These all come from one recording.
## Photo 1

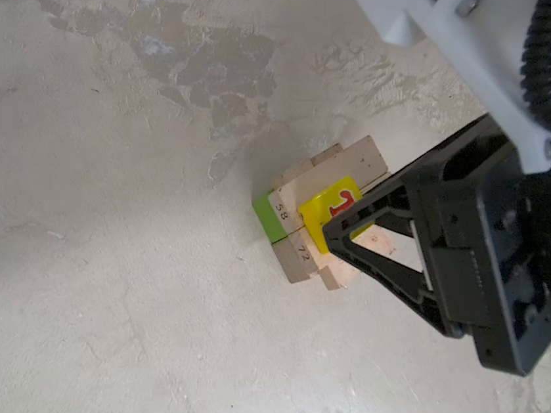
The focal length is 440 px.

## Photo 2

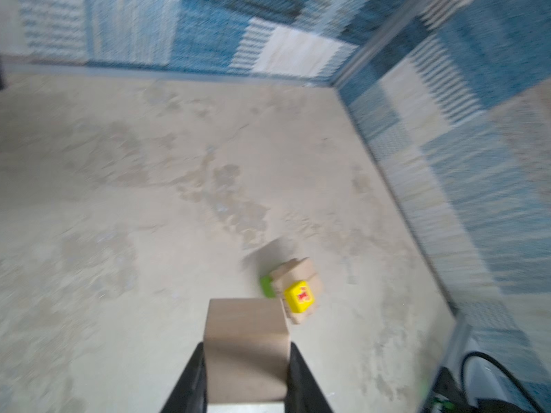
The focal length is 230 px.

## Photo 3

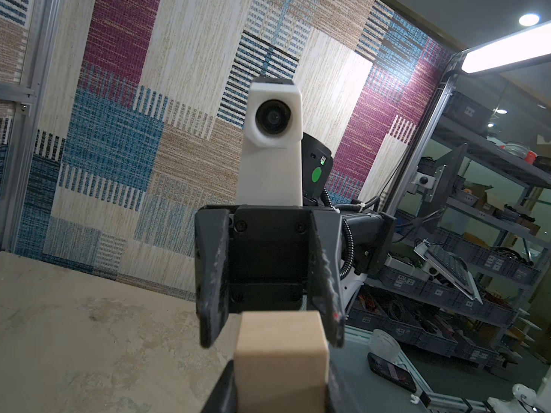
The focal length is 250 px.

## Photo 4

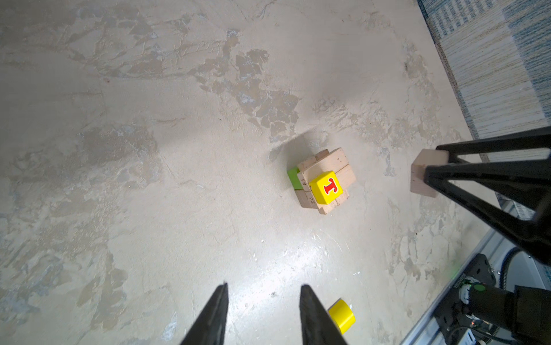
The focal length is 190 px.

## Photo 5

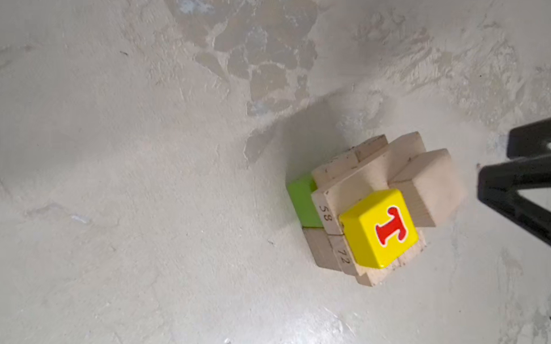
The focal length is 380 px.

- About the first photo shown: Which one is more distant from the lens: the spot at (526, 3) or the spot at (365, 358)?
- the spot at (365, 358)
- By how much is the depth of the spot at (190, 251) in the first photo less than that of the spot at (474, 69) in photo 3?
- 14.4 in
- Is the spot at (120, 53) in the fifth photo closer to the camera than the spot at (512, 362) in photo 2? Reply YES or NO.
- YES
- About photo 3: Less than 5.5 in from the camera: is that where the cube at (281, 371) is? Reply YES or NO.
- YES
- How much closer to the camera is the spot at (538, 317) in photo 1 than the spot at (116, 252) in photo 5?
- 2.2 in
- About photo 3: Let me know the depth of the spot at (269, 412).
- 3.2 in
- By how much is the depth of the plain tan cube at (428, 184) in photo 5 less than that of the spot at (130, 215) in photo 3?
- 20.5 in
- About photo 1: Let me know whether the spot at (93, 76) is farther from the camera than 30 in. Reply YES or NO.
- NO
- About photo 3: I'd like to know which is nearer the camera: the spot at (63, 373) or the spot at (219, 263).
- the spot at (219, 263)
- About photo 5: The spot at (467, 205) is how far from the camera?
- 13.1 in
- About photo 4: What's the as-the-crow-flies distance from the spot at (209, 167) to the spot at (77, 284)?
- 7.0 in
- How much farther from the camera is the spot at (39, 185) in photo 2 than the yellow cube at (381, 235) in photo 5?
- 1.6 in
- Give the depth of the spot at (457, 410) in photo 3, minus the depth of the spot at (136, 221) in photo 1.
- 18.5 in
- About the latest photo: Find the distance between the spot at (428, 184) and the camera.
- 8.3 in
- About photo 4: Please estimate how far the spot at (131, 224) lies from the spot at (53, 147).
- 4.5 in
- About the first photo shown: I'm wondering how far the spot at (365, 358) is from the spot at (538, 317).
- 7.0 in
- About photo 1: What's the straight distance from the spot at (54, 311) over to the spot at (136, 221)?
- 2.8 in
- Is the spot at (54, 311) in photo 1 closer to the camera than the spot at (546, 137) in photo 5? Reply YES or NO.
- NO
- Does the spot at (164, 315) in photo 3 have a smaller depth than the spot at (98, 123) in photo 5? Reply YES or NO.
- NO
